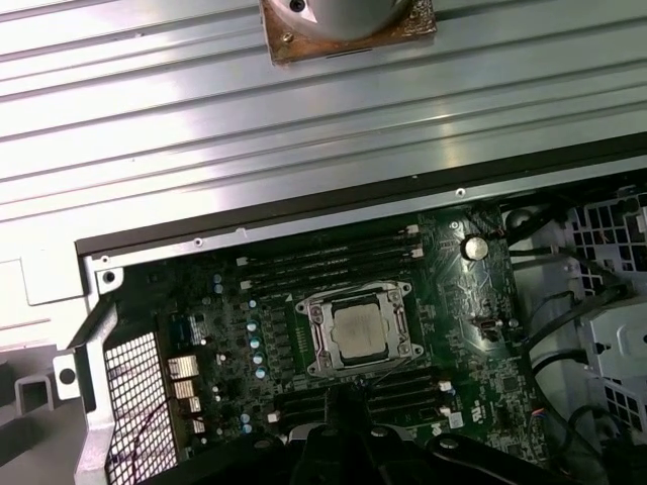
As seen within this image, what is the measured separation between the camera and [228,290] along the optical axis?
0.362m

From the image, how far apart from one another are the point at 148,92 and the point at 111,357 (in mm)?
262

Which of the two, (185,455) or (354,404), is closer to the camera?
(354,404)

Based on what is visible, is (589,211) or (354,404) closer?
(354,404)

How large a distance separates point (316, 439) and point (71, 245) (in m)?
0.177

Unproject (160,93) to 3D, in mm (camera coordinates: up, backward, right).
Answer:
(152, -390, -159)

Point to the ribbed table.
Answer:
(302, 130)

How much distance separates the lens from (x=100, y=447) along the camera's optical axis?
8.45 inches

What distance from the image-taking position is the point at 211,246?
0.694ft

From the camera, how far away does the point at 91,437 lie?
0.217 m

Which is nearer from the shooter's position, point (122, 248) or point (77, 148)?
point (122, 248)

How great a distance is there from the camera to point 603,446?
1.037 feet

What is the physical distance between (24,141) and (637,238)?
0.543 meters

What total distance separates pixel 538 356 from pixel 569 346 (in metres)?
0.033

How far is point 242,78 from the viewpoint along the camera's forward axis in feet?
1.274

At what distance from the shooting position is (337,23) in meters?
0.356

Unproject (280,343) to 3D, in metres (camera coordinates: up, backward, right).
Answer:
(-0.085, -0.357, -0.037)

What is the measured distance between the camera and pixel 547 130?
38.2 centimetres
